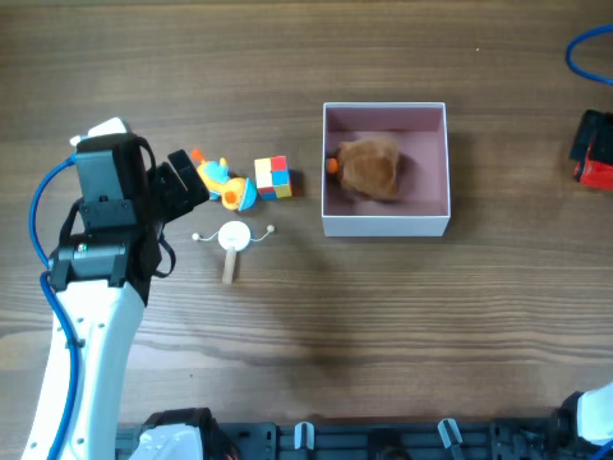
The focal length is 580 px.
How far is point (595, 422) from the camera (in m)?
0.64
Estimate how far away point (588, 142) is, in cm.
78.5
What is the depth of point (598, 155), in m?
0.76
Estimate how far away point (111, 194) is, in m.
0.55
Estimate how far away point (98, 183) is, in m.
0.55
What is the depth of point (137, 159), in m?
0.57
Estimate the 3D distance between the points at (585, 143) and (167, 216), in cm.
54.9
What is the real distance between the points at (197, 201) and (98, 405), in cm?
32.0
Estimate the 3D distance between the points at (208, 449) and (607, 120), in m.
0.65
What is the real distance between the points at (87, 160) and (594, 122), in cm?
62.2
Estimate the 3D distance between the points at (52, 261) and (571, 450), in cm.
60.5
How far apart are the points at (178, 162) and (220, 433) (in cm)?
34.2
